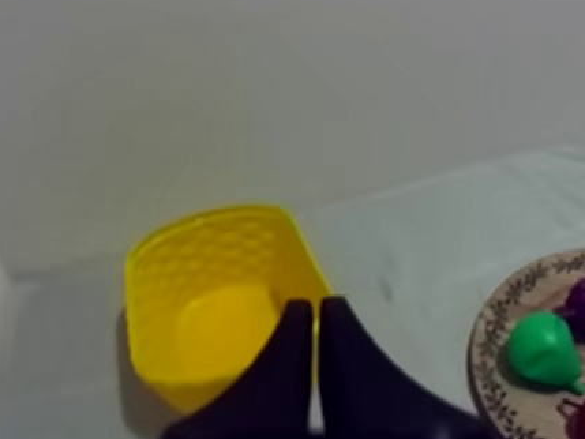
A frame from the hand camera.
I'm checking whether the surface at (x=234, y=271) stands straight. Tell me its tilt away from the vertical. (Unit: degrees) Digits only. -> 14
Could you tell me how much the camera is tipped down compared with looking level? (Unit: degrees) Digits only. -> 37
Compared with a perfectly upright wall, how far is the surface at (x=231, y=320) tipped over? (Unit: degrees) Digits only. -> 89
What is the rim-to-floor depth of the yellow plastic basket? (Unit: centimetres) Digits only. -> 11
